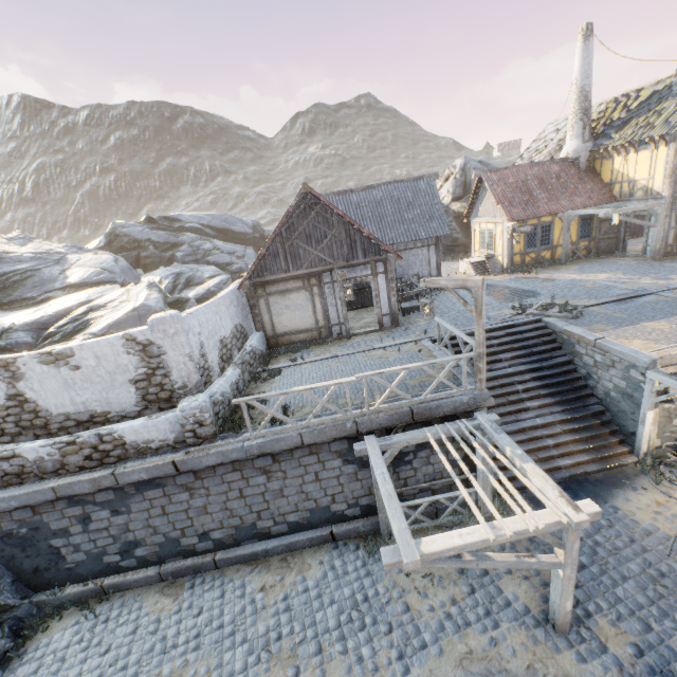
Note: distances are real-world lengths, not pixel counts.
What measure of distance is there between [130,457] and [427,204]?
1750 cm

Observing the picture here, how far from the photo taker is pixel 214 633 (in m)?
7.54

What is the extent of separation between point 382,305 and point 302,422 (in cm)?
709

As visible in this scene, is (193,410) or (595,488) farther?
(595,488)

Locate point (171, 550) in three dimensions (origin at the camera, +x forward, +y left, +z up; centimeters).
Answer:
(890, 438, -558)

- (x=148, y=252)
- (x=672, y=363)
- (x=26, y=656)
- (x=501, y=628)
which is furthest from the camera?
(x=148, y=252)

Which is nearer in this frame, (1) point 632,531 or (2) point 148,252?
(1) point 632,531

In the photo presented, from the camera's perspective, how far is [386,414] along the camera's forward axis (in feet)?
28.1

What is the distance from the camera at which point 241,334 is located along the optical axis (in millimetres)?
12750

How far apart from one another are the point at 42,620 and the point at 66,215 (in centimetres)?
9351

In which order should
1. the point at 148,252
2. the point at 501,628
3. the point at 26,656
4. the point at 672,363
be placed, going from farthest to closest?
the point at 148,252
the point at 672,363
the point at 26,656
the point at 501,628

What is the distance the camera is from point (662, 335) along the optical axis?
33.0 ft

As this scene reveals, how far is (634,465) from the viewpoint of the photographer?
9836mm

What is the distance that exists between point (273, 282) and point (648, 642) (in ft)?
43.6

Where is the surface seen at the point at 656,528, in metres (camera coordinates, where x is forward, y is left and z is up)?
(8.08, -7.59, -4.53)

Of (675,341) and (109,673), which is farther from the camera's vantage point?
(675,341)

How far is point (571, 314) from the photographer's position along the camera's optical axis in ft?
41.6

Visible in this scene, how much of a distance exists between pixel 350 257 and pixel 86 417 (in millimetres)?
9702

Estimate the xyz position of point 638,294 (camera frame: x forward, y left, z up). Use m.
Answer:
(13.23, -11.72, 1.72)

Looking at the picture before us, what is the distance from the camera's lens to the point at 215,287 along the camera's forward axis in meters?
20.7

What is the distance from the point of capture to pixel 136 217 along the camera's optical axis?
79188 mm

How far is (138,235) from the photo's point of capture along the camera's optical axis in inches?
1048

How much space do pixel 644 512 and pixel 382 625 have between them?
709 centimetres
